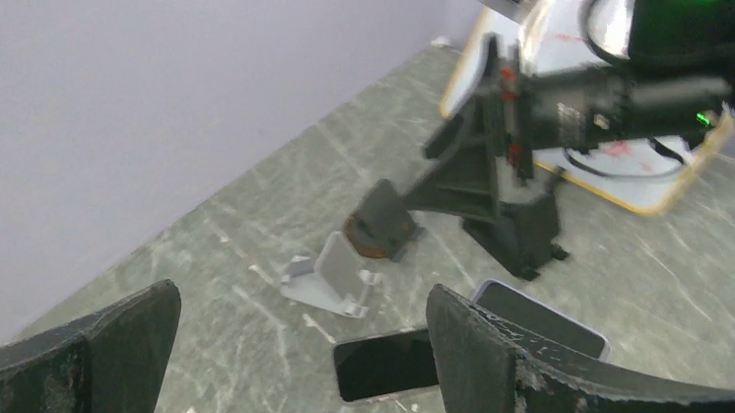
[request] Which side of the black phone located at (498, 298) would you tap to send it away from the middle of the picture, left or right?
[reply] left
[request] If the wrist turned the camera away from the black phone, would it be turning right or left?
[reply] left
